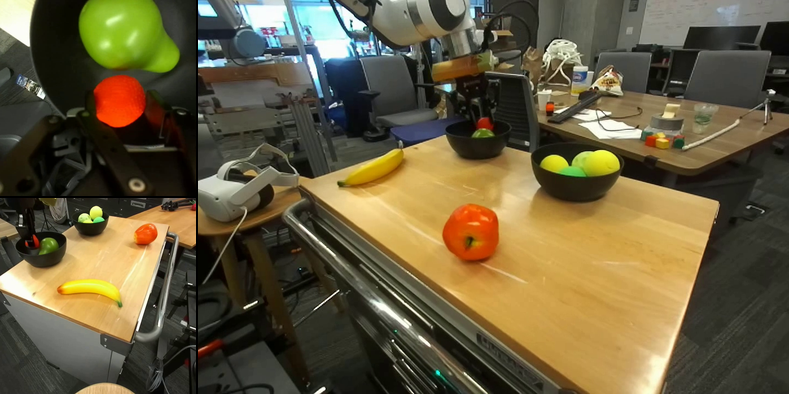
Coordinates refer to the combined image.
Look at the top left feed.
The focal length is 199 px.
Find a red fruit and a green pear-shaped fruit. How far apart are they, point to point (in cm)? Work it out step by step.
Red fruit: pixel (120, 101), depth ≈ 15.9 cm
Green pear-shaped fruit: pixel (126, 33), depth ≈ 14.3 cm
Offset across the image ≈ 4.9 cm
Depth offset = 15.9 − 14.3 = 1.6 cm
Distance = √(offset across the image² + depth offset²) = √(4.9² + 1.6²) = 5.2 cm
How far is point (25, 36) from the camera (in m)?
0.225
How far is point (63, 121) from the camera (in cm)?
12.4
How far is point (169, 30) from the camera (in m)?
0.192
